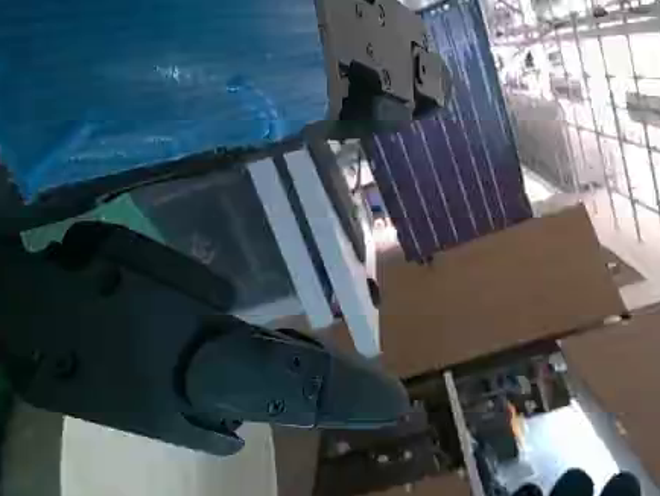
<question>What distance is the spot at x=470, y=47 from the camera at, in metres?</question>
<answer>1.557 metres</answer>
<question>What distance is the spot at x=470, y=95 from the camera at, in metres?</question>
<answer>1.588 metres</answer>
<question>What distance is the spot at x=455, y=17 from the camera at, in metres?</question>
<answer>1.541 metres</answer>
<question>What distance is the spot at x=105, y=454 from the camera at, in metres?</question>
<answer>0.346 metres</answer>
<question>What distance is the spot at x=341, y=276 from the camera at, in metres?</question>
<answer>1.543 metres</answer>
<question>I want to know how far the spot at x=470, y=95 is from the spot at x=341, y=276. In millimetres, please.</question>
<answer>591 millimetres</answer>
